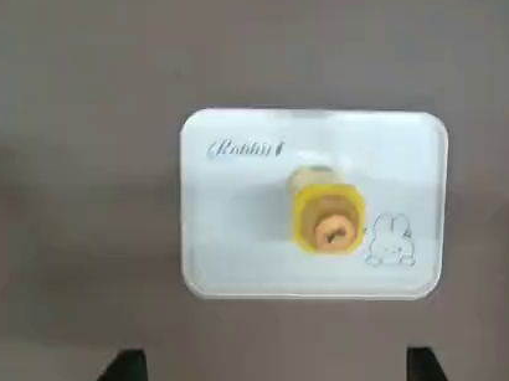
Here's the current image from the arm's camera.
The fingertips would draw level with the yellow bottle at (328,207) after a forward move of 22.0 cm.
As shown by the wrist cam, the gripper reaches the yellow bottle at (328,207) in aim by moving up.
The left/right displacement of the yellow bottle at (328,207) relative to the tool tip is 2.4 cm to the right.
